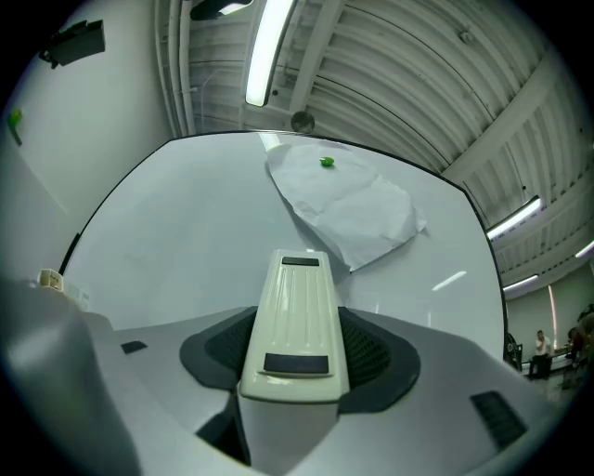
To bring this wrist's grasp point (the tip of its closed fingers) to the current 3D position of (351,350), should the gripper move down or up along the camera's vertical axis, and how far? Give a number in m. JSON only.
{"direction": "down", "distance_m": 0.020}

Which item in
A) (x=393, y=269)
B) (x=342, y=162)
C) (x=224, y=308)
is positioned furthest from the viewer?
(x=342, y=162)

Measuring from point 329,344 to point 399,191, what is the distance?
0.864 ft

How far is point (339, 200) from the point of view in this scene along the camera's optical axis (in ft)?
0.64

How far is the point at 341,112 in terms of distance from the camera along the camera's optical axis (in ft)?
3.48

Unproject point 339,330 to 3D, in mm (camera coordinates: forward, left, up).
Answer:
(84, -29, -63)

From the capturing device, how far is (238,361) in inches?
2.67

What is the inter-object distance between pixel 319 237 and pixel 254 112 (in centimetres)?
180.1

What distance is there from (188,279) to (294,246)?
0.432 feet

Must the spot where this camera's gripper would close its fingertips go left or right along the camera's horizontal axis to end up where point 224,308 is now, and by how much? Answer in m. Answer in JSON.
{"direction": "left", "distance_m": 0.066}

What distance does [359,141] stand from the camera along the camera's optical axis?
124.2 centimetres

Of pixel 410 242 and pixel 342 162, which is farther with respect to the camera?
pixel 342 162

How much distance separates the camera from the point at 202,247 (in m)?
0.16

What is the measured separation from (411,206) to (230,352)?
0.29 m

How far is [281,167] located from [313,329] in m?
0.25

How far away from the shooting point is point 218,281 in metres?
0.14

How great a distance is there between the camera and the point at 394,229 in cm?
16.5

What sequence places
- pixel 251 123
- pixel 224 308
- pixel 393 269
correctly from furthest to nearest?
pixel 251 123
pixel 393 269
pixel 224 308

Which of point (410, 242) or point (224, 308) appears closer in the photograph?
point (224, 308)

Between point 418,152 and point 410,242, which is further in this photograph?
point 418,152

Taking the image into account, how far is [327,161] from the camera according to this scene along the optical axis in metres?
0.25

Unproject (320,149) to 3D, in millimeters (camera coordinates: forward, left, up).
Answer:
(297, -55, 208)

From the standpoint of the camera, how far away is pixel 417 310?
120 mm

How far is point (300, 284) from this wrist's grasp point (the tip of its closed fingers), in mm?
19

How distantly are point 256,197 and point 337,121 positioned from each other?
1.51 metres

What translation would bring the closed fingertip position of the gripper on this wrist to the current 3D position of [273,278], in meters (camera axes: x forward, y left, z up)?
(0.003, 0.012, 0.020)

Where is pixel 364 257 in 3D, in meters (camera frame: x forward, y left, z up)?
(0.147, -0.075, -0.022)
